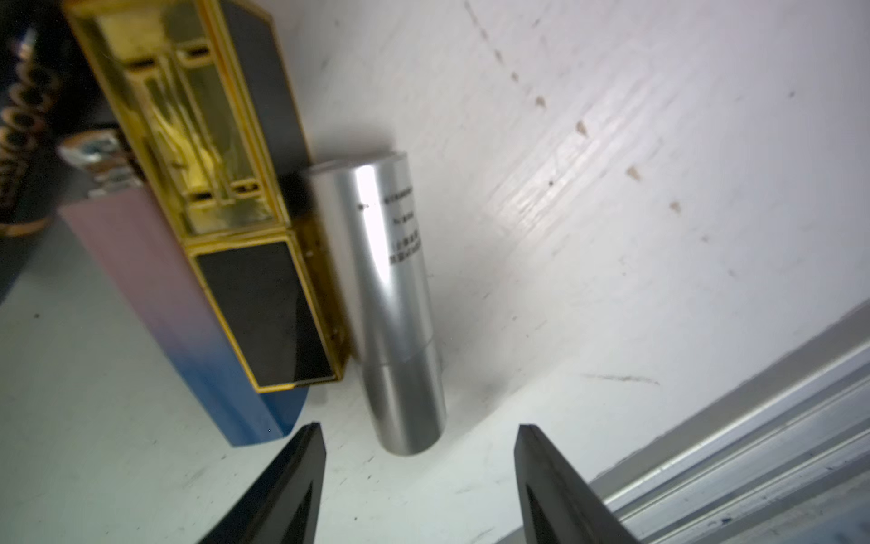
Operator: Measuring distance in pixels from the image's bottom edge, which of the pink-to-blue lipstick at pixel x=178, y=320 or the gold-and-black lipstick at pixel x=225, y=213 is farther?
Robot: the gold-and-black lipstick
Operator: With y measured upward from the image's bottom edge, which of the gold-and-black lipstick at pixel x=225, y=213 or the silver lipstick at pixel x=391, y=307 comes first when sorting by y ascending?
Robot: the silver lipstick
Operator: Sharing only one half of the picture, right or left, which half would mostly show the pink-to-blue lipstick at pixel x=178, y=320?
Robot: left
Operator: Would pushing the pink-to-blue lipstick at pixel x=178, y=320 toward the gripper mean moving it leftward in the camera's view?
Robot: no
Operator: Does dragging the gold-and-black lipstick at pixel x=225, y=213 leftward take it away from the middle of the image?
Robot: yes
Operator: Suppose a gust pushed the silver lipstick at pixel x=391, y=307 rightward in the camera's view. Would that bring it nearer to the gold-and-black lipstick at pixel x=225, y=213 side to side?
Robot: no
